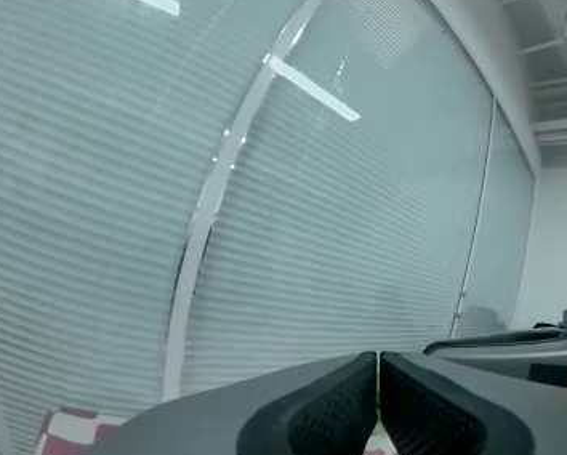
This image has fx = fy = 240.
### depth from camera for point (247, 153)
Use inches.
21.7in.

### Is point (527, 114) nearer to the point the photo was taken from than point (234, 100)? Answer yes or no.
No.

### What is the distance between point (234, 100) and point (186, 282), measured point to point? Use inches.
15.3in.

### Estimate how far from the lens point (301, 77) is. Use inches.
23.0in.

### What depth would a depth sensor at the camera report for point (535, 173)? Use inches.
52.1in.

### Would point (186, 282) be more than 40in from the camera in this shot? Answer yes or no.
No.

